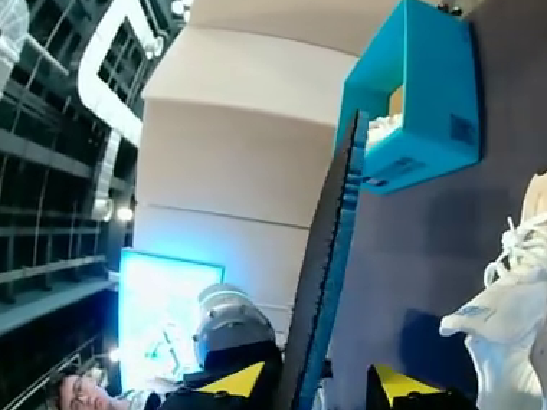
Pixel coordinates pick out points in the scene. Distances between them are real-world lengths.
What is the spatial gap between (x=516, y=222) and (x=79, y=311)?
748.0 centimetres

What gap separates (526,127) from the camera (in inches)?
11.14

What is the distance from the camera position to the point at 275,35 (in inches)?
78.24

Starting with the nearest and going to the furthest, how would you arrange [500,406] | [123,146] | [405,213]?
[500,406], [405,213], [123,146]

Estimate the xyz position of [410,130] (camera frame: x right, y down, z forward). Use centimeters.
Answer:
(17.7, -10.5, 36.6)

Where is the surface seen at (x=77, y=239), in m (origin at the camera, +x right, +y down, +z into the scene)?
(-4.624, 0.580, 5.990)

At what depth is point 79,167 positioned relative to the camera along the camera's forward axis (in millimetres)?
5584

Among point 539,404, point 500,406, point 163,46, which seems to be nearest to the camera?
point 539,404

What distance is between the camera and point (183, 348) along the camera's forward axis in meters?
1.658

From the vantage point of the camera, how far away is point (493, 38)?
353mm

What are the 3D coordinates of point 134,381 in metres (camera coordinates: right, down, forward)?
(-0.966, 1.095, 1.596)

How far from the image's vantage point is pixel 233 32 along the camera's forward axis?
6.411ft

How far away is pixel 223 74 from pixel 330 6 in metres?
0.913

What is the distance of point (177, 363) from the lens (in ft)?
5.388

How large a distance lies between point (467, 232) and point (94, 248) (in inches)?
313.91

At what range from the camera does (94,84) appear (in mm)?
4823

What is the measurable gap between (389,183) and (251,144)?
126.7 cm

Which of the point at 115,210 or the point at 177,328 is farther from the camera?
the point at 115,210

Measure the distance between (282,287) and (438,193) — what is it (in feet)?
5.161

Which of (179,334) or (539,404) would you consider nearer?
(539,404)

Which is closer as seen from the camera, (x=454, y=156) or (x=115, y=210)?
(x=454, y=156)

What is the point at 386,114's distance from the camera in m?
0.747

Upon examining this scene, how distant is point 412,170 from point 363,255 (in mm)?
347
